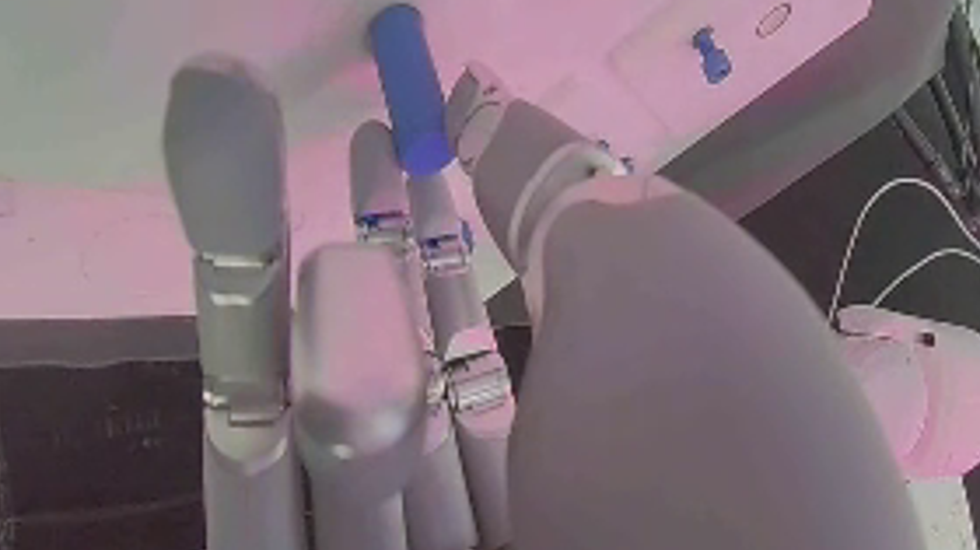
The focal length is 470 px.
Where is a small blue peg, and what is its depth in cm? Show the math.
Pixel: (411, 85)
Edge pixels: (389, 5), (431, 175)
Apparent size = sqrt((431 - 389)**2 + (175 - 5)**2) = 175 px
Real size ~ 4.3 cm
Depth = focal length * real size / apparent size = 470 * 4.3 / 175 = 11.5 cm
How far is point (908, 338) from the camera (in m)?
0.299
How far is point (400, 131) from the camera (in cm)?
11.8
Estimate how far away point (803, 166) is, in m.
0.612
